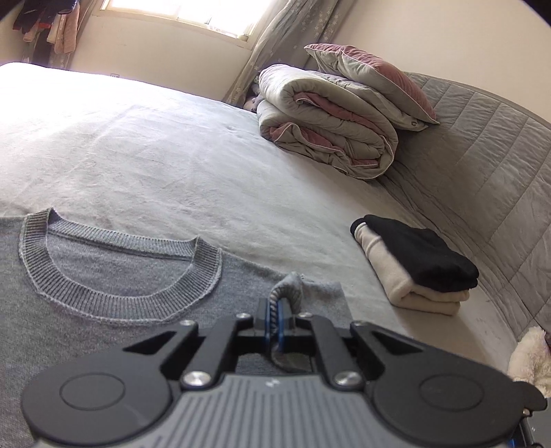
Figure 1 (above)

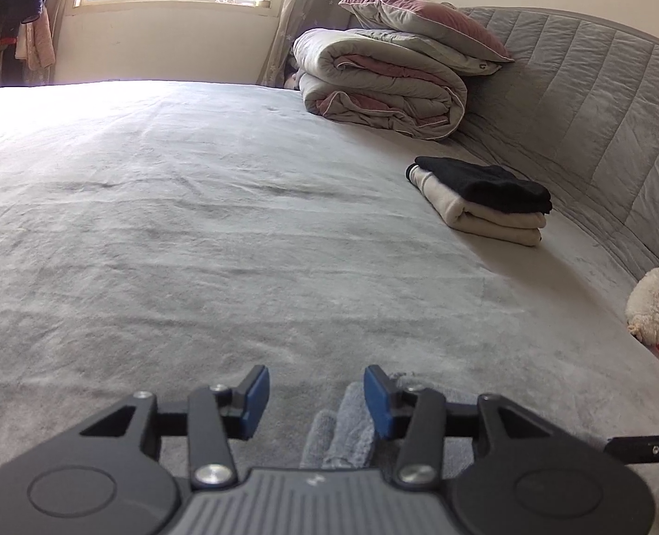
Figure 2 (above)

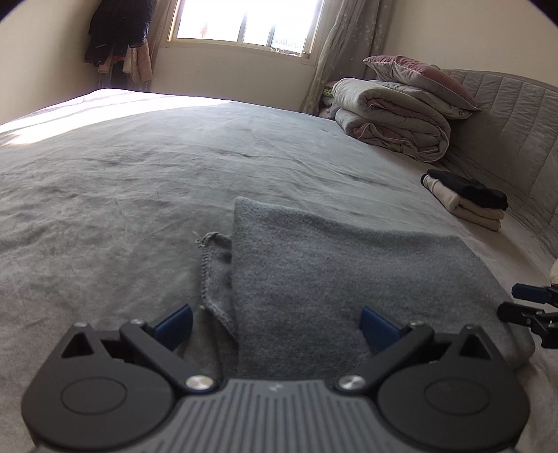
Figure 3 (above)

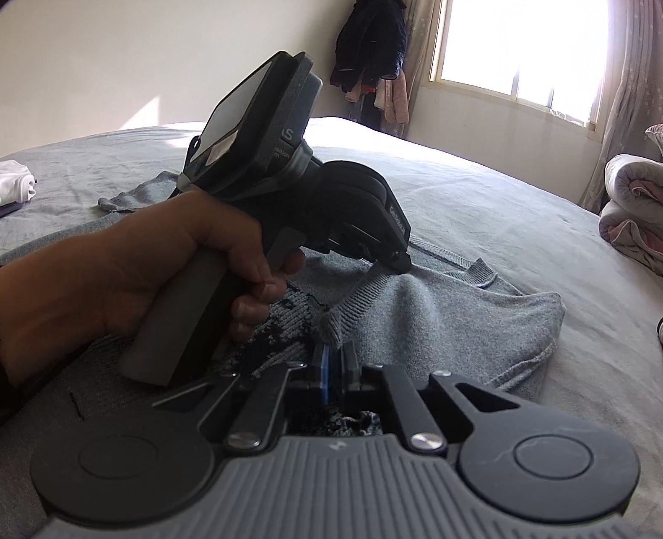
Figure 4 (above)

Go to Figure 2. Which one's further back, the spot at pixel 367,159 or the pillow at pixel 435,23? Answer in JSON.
{"result": "pillow at pixel 435,23"}
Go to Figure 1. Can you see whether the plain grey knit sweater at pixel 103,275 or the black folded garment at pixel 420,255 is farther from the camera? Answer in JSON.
{"result": "black folded garment"}
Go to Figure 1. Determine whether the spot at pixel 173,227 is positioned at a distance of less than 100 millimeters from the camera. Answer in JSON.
{"result": false}
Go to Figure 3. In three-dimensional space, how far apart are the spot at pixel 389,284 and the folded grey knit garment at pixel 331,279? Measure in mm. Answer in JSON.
{"result_mm": 49}
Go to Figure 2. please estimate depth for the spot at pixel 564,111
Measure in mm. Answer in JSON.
{"result_mm": 745}
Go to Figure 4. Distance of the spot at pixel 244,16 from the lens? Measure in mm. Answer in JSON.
{"result_mm": 1383}
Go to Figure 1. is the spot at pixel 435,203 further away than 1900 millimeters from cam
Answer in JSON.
{"result": false}
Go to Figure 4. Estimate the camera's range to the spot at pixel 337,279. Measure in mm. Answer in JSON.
{"result_mm": 235}
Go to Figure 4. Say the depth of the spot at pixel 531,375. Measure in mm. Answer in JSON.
{"result_mm": 159}
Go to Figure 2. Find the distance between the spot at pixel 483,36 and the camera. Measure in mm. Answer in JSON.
{"result_mm": 859}
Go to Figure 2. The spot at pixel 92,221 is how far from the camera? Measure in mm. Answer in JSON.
{"result_mm": 277}
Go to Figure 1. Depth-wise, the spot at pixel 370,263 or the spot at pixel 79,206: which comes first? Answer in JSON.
{"result": "spot at pixel 79,206"}
